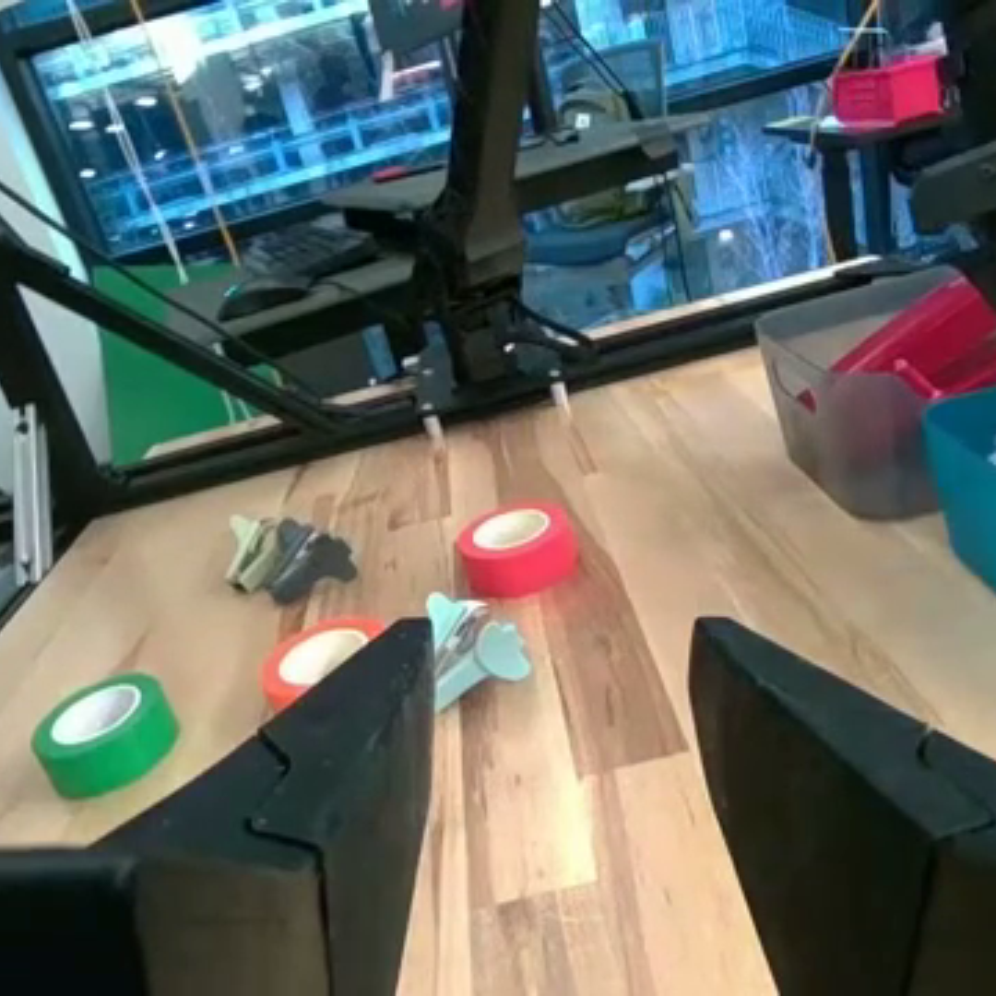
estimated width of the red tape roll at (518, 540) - 6.4 cm
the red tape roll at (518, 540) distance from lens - 49.1 cm
